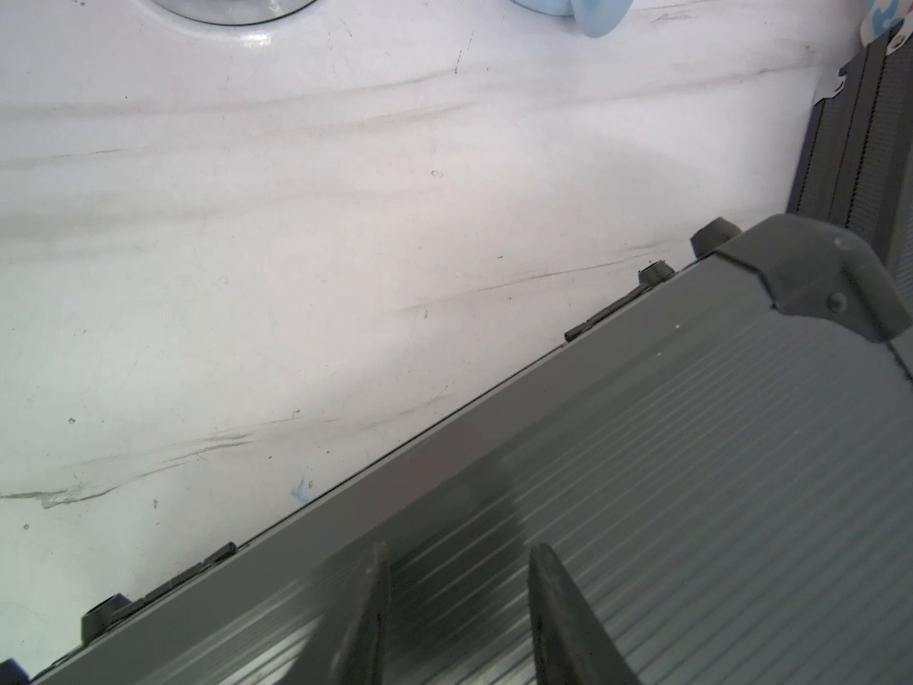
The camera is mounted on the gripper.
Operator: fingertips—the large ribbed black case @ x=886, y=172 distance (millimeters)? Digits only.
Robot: 265
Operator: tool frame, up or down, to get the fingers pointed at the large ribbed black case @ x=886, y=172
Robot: up
